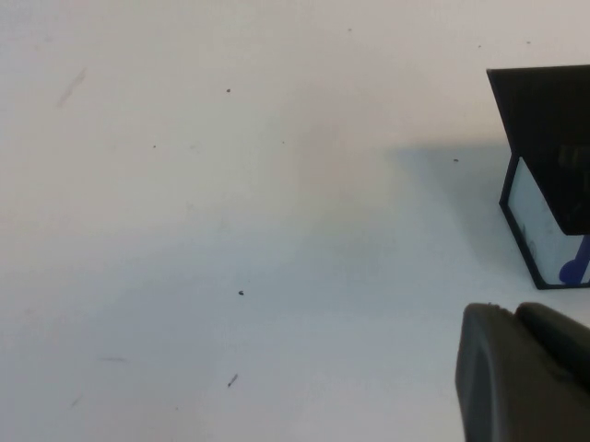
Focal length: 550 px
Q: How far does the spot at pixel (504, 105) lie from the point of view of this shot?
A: 32.1 cm
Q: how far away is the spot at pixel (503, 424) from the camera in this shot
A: 7.1 cm
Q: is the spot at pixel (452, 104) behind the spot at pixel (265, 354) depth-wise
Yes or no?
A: yes
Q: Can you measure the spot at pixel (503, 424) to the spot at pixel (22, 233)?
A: 38.1 cm
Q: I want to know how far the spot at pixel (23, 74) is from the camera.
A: 56.8 cm
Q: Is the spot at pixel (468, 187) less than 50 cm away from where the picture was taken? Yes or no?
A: yes
